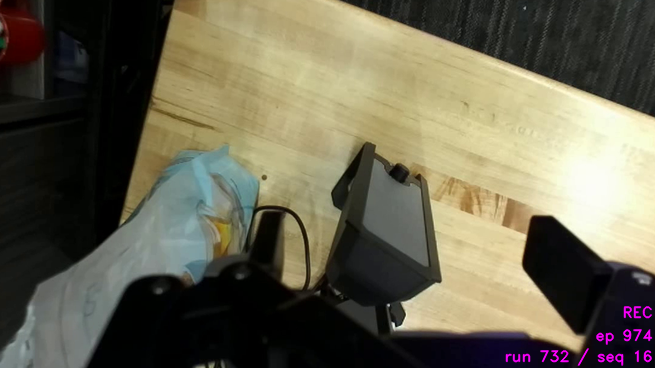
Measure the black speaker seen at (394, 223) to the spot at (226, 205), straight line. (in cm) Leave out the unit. 13.9
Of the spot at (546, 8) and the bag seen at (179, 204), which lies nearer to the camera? bag seen at (179, 204)
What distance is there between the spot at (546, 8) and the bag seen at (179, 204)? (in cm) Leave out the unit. 127.0
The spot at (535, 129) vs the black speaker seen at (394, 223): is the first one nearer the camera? no
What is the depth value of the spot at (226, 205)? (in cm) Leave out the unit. 34.4
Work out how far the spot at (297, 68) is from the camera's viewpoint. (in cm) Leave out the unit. 38.8
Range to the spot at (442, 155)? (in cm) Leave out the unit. 39.6
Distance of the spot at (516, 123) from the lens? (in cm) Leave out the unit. 38.2
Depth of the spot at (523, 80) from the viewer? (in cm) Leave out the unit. 37.3
